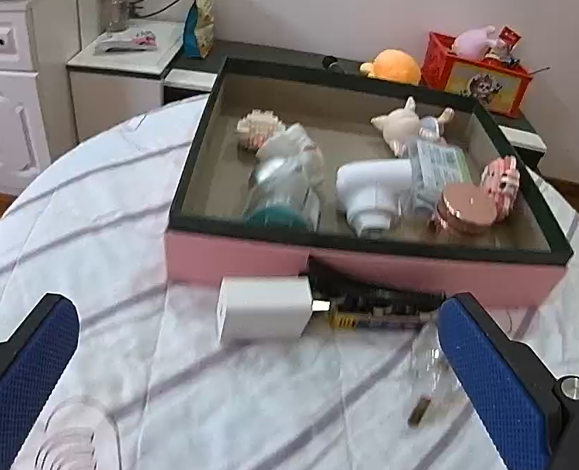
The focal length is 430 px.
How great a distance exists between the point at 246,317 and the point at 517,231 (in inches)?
9.57

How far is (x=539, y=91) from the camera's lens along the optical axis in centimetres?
142.0

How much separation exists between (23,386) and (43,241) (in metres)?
0.227

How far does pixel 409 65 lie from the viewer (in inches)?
44.40

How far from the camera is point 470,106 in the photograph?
1.416 ft

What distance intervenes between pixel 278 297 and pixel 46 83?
1070 mm

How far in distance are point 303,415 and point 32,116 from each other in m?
1.130

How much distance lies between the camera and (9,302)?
0.231 meters

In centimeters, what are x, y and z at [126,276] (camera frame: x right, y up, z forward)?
(-10.5, -2.9, 26.7)

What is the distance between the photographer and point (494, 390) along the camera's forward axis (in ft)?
0.277

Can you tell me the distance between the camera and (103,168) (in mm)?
335

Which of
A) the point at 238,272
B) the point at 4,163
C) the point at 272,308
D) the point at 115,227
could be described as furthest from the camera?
the point at 4,163

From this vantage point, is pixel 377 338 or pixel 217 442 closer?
pixel 217 442

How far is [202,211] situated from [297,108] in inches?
7.03

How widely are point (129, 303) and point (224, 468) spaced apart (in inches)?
4.60

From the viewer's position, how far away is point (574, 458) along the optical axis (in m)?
0.054

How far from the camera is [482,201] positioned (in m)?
0.294

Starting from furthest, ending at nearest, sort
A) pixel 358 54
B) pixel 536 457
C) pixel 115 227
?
pixel 358 54 > pixel 115 227 > pixel 536 457

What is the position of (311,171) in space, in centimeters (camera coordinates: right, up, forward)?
(1.6, 4.8, 32.2)

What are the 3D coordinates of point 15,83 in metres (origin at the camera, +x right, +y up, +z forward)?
(-0.721, 0.381, 0.926)

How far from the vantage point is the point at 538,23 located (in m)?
1.238

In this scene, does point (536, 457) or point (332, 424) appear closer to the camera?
point (536, 457)

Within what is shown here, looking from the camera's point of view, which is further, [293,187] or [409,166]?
[409,166]
